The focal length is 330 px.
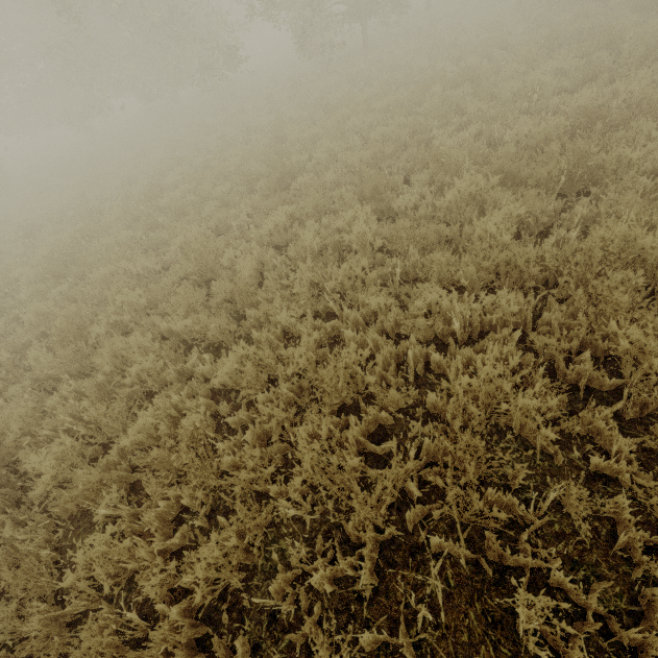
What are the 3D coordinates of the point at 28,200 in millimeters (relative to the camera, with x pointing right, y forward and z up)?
(-12741, 14222, 5442)

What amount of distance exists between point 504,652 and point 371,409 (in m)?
1.85

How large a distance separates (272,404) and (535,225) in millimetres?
4347

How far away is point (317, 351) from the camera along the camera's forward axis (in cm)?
413

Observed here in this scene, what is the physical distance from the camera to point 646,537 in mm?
2175

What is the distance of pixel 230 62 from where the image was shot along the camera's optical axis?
16.9 metres

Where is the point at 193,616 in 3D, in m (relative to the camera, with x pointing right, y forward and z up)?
(-1.11, 2.74, -2.35)

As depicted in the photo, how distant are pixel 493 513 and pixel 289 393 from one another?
214cm

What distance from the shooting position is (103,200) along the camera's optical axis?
12.0 meters

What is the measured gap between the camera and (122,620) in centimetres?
257

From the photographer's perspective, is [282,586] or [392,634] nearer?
[392,634]

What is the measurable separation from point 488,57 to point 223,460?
14.1 meters

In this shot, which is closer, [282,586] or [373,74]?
[282,586]

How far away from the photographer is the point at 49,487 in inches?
134

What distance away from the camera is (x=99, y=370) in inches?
199

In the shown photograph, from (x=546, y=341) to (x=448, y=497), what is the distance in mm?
1874

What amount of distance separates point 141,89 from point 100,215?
16.2 meters

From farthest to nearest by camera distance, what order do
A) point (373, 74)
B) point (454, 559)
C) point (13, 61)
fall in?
point (13, 61), point (373, 74), point (454, 559)

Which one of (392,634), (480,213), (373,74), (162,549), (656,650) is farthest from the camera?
(373,74)

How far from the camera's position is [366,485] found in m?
3.08

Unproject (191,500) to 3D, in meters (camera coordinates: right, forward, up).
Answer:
(-1.35, 3.28, -1.68)

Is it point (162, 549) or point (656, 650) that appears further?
point (162, 549)

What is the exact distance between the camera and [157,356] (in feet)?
15.7
